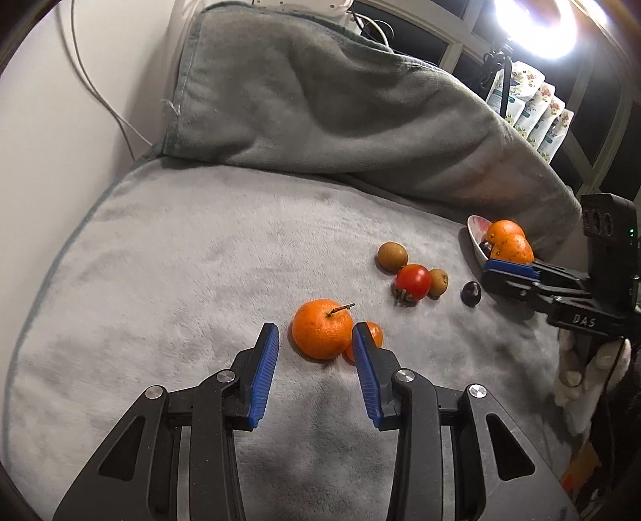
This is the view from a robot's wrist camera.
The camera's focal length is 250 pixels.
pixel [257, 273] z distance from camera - 17.5 cm
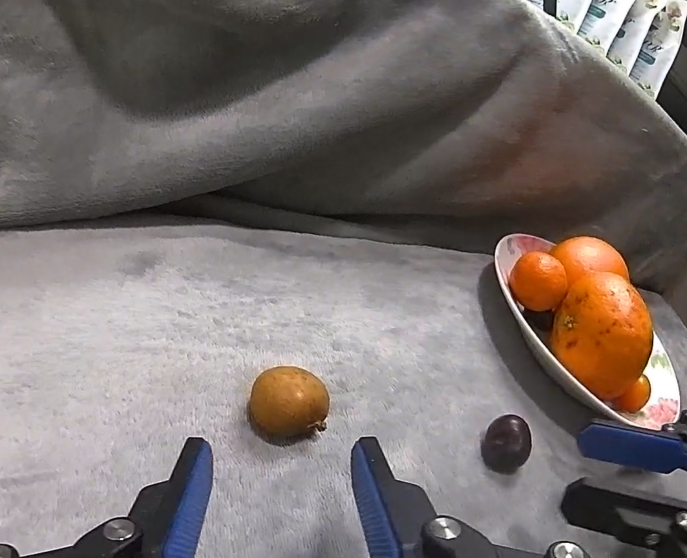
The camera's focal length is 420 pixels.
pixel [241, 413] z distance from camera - 15.3 cm
